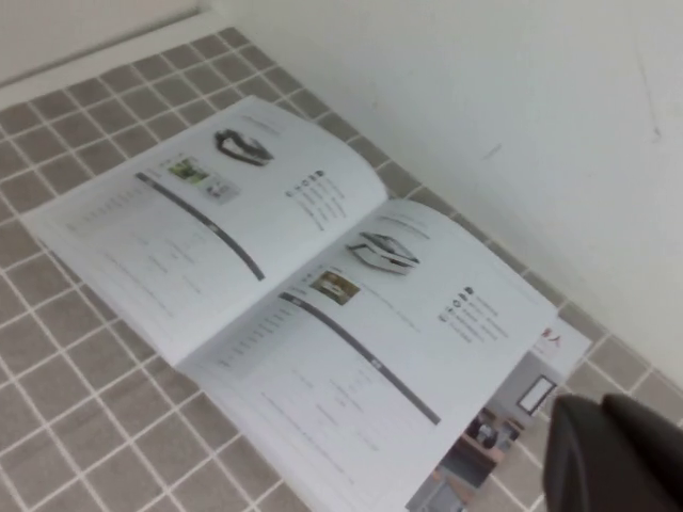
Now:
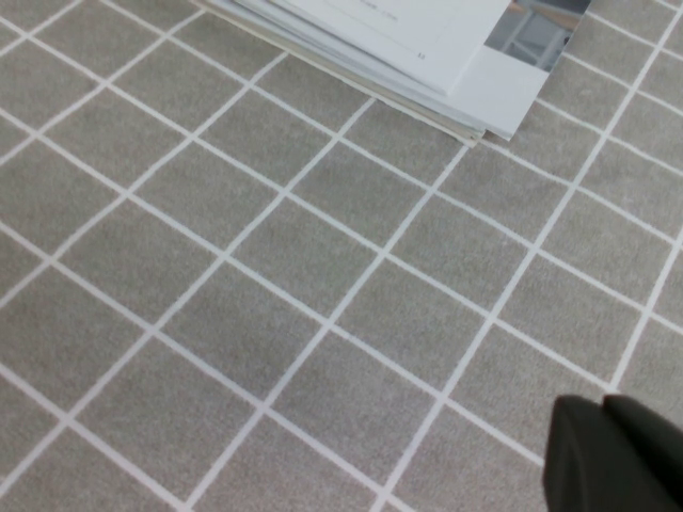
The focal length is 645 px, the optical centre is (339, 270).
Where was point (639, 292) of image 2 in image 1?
out of view
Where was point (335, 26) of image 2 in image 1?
[314, 480]
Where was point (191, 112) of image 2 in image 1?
out of view
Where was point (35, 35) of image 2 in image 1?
[134, 443]
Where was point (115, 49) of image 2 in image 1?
[179, 462]
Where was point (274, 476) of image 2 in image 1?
out of view
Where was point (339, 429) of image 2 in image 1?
out of view
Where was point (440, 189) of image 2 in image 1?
out of view
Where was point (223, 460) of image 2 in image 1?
out of view
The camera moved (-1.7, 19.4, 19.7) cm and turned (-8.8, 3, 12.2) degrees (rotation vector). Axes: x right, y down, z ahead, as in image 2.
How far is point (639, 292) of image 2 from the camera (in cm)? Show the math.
Same point in image 1: out of view, so can't triangulate
Depth by eye ≈ 26.0 cm
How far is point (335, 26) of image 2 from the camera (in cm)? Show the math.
Same point in image 1: (314, 480)
Lens distortion: small
With the camera's turn undone = (314, 480) rotated by (8.8, -3, -12.2) degrees = (315, 380)
Parallax in y = 380 - 26 = 354 px
Pixels from centre = 380 - 270 = 110 px
Depth = (focal length · move down - pixels from centre · move ahead) / parallax = (645 · 19.4 - 110 · 19.7) / 354 = (12513 - 2167) / 354 = 10346 / 354 = 29.2 cm
